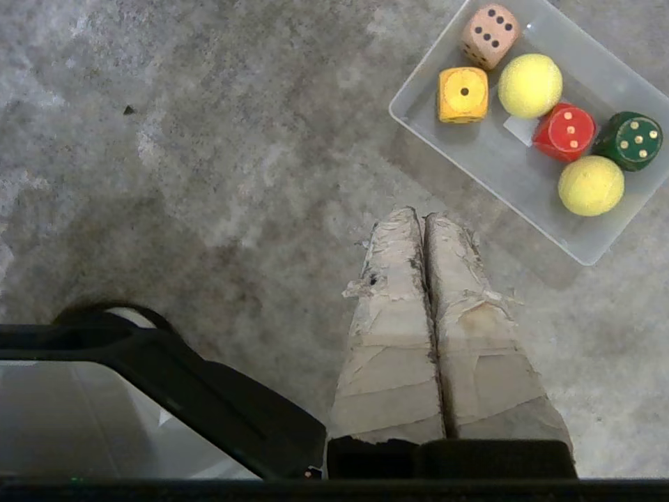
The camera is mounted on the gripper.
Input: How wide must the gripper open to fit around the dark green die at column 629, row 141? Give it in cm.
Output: 5.8 centimetres
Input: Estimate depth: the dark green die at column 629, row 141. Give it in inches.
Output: 18.2 inches
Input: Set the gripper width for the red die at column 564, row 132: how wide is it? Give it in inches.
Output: 2.2 inches
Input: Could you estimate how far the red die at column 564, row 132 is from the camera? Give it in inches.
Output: 18.3 inches
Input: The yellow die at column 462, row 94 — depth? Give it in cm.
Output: 46.7 centimetres
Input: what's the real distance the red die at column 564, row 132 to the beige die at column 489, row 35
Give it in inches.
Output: 5.0 inches
